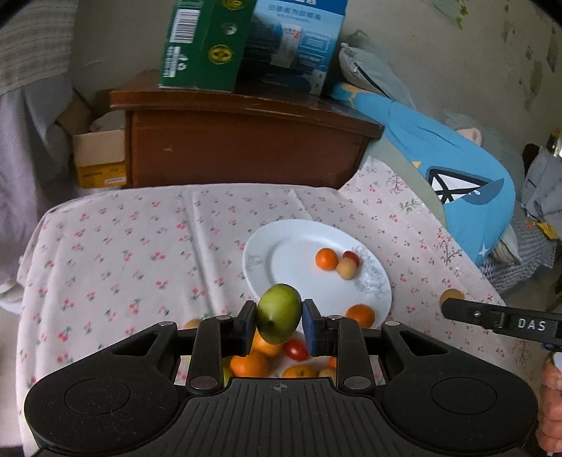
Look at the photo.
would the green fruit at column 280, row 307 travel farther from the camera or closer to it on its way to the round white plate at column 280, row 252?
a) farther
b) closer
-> a)
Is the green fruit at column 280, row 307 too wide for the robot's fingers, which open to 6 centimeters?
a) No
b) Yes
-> a)
